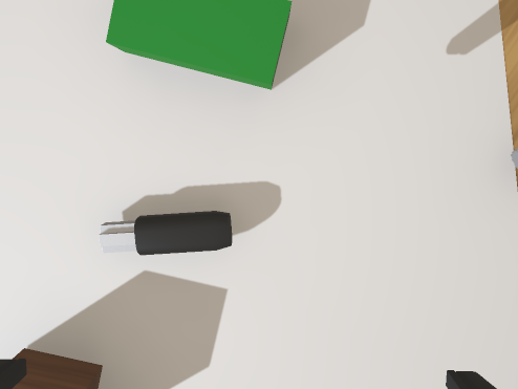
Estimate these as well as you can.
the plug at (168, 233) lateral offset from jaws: left 33 mm
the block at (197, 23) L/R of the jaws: left
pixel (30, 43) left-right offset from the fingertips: left 91 mm
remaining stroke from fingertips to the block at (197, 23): 60 mm
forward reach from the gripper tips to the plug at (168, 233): 69 mm
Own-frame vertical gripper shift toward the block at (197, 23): up
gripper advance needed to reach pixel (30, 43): 82 mm
